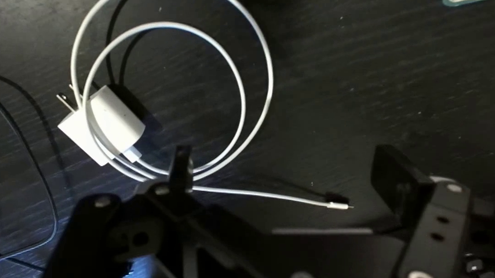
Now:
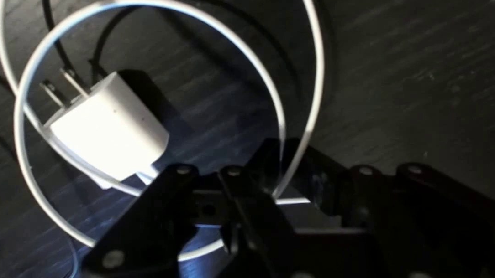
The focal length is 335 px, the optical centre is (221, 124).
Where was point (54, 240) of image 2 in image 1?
[42, 210]
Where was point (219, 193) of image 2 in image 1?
on the gripper
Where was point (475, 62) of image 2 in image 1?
[342, 128]
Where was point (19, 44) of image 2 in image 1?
[45, 75]
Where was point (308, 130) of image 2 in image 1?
moved
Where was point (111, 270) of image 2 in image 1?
on the gripper
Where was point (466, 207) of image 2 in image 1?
on the gripper
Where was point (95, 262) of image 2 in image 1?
on the gripper
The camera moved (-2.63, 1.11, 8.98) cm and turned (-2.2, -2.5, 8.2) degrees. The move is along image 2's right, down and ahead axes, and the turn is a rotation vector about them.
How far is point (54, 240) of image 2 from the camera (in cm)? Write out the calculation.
Same point in image 1: (42, 210)
Lens distortion: small
Without the rotation = (42, 210) rotated by (2.2, 2.5, -8.2) degrees = (75, 218)
Parallax in y = 218 - 240 = -22 px
Pixels from centre = 218 - 124 = 94 px
Depth = (focal length * move down - pixels from centre * move ahead) / parallax = (335 * 1.11 - 94 * 8.98) / (-22) = (371.85 - 844.12) / (-22) = -472.27 / (-22) = 21.5 cm
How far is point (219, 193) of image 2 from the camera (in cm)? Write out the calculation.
Same point in image 1: it moves with the camera, so can't triangulate
Depth by eye ≈ 11.3 cm
